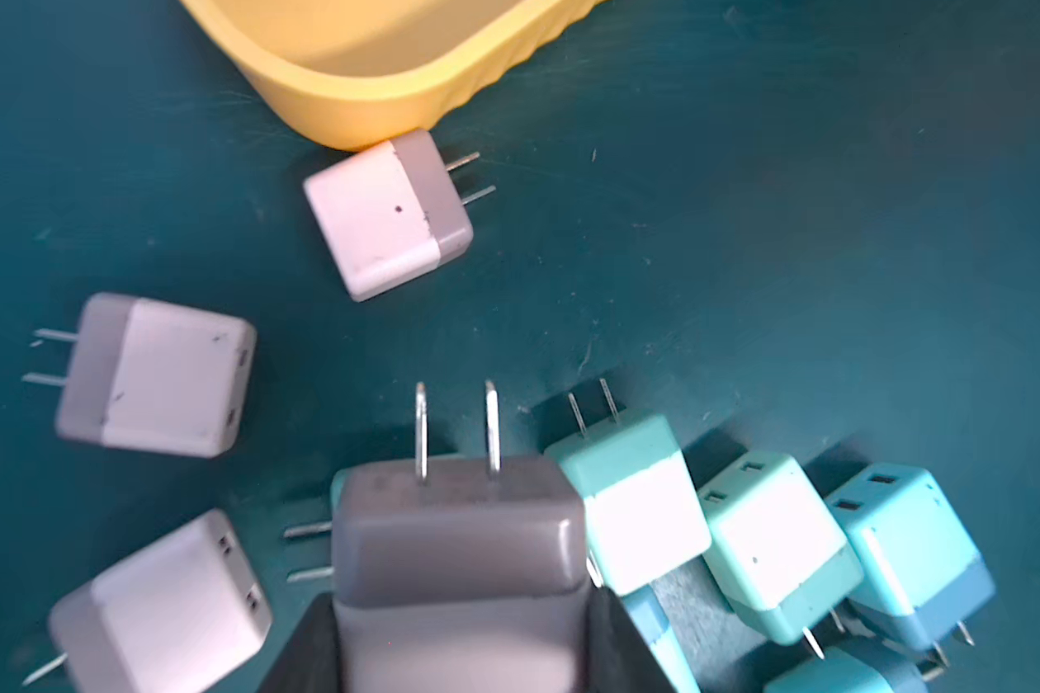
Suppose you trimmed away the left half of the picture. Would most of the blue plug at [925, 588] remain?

yes

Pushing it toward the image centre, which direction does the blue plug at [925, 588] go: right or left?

left

